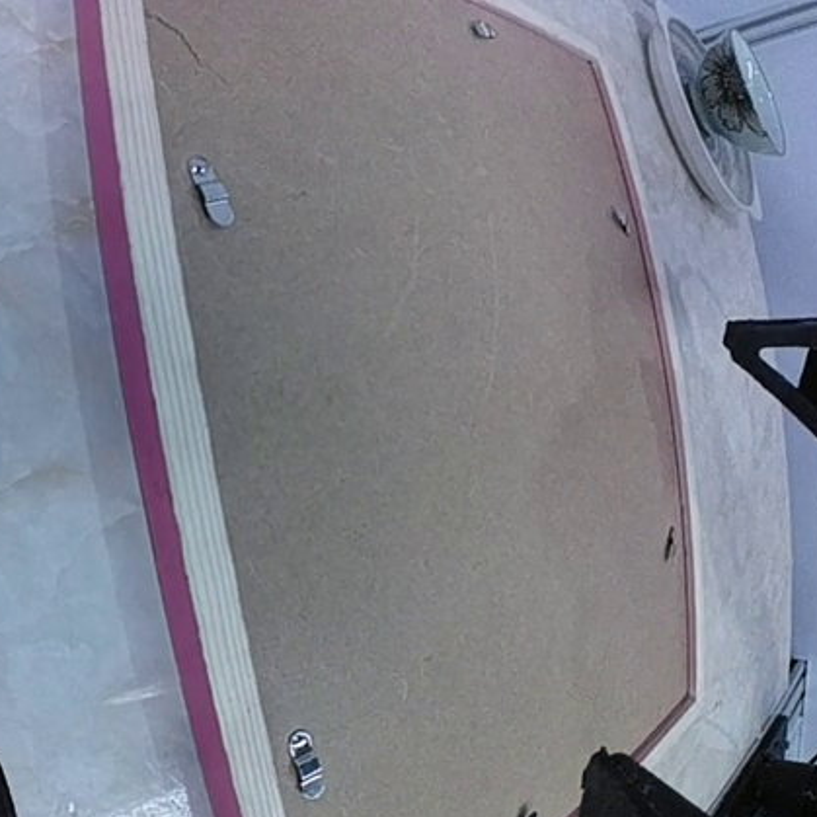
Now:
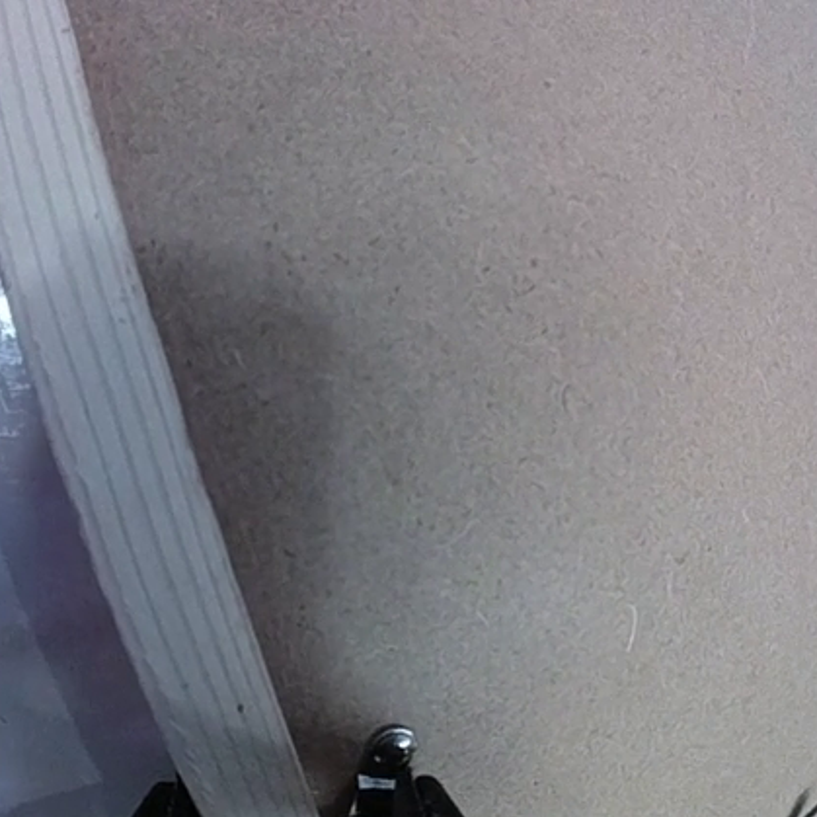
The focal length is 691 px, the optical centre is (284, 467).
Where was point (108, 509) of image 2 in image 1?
[205, 625]
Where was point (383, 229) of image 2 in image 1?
[298, 507]
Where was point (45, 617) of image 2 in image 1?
[144, 677]
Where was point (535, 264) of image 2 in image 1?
[359, 521]
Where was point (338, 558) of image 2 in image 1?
[273, 651]
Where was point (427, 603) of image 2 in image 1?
[308, 673]
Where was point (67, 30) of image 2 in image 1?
[200, 420]
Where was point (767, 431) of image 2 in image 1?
[473, 594]
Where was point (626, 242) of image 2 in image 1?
[402, 507]
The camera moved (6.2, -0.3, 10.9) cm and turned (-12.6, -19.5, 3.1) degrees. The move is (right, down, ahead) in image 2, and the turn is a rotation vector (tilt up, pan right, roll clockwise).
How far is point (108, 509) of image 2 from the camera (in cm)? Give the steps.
Match in image 1: (205, 625)
Lens distortion: small
Corrected for the turn = (205, 625) rotated by (12.6, 19.5, -3.1) degrees = (448, 468)
Parallax in x = 448 - 108 = 340 px
Pixels from centre = 448 - 284 = 164 px
Depth = (focal length * move right - pixels from centre * move ahead) / parallax = (691 * 6.2 - 164 * 10.9) / 340 = (4284.2 - 1787.6) / 340 = 2496.6 / 340 = 7.3 cm
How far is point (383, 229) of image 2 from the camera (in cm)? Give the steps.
Match in image 1: (298, 507)
Lens distortion: too large to triangulate
Estimated depth ~ 8.9 cm
